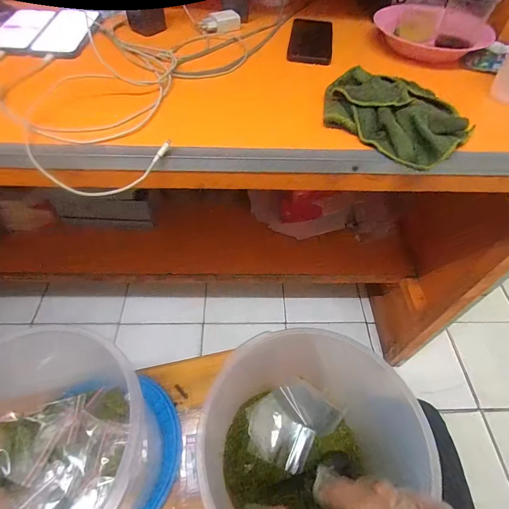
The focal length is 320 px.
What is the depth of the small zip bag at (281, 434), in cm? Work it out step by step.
Edges: (246, 410), (304, 466)
Real size parallel to the image plane ~ 13.3 cm
Apparent size = sqrt((304 - 246)**2 + (466 - 410)**2) = 81 px
Distance = focal length * real size / apparent size = 320 * 13.3 / 81 = 52.5 cm
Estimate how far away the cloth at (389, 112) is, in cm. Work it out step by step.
Edges: (330, 83), (458, 148)
Real size parallel to the image plane ~ 19.7 cm
Apparent size = sqrt((458 - 330)**2 + (148 - 83)**2) = 144 px
Distance = focal length * real size / apparent size = 320 * 19.7 / 144 = 43.8 cm
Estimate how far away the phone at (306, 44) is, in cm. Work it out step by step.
Edges: (309, 19), (309, 64)
Real size parallel to the image plane ~ 8.6 cm
Apparent size = 64 - 19 = 45 px
Distance = focal length * real size / apparent size = 320 * 8.6 / 45 = 61.2 cm
